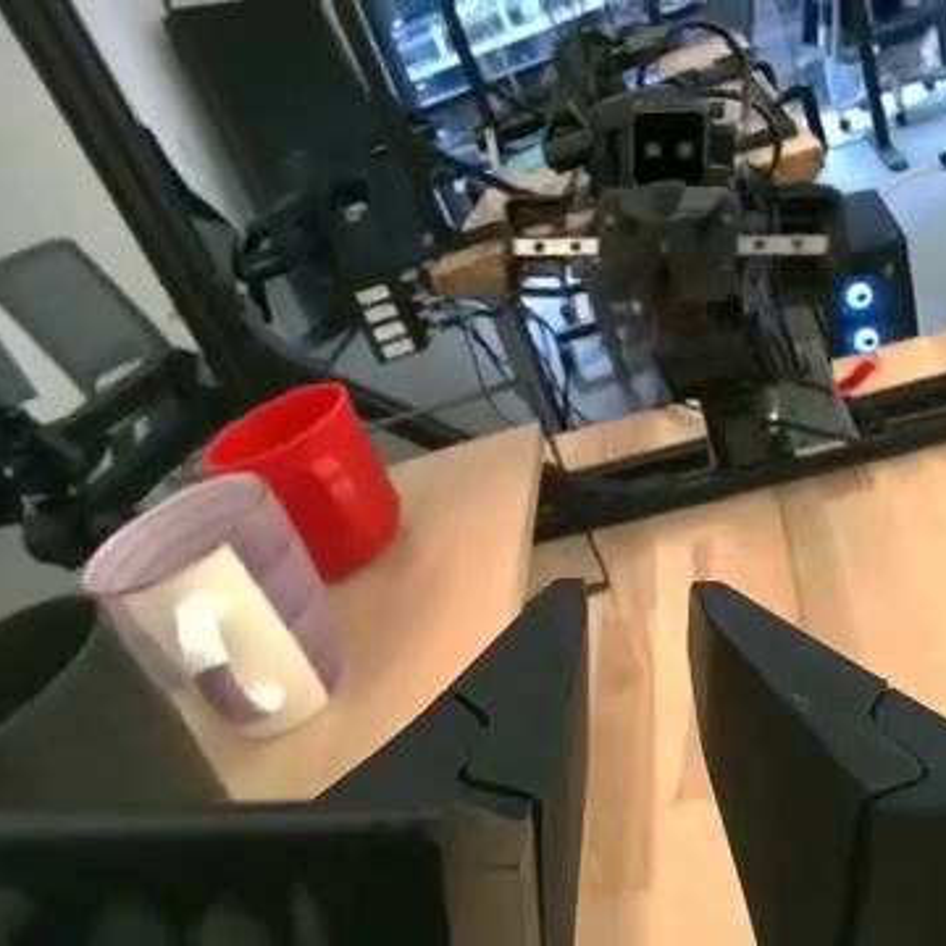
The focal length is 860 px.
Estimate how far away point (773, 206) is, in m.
0.465
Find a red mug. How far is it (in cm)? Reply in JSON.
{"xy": [308, 474], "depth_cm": 44.8}
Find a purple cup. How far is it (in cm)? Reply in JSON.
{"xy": [214, 618], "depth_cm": 33.4}
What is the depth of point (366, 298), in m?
1.881
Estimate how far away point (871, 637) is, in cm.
51.8
